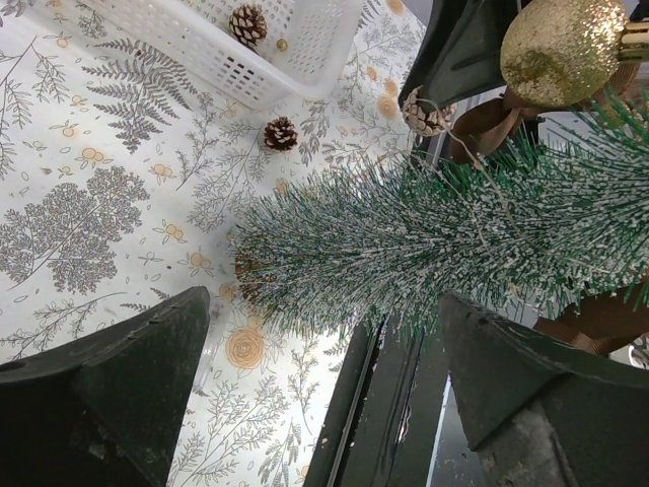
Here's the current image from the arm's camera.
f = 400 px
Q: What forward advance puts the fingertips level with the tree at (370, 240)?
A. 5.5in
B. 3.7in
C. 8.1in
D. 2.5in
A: D
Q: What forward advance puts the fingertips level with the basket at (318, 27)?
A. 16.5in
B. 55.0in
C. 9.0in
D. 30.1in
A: A
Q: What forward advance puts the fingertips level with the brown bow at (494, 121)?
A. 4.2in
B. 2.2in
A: A
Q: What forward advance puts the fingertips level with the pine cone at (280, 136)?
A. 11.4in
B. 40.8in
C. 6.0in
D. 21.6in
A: A
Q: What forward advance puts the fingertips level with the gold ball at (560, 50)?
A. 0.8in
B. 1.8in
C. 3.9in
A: B
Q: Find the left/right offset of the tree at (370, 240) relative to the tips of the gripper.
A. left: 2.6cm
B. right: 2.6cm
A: B
